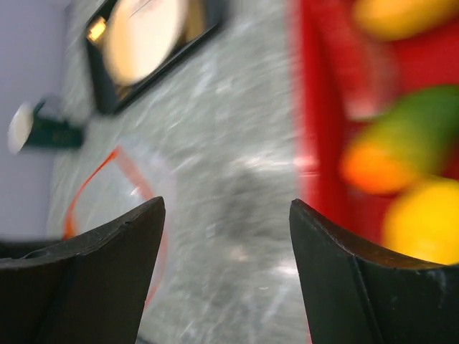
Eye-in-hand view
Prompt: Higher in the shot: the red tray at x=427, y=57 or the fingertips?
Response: the red tray at x=427, y=57

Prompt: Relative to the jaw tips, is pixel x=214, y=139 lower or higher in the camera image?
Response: higher

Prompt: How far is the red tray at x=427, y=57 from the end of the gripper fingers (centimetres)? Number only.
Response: 26.8

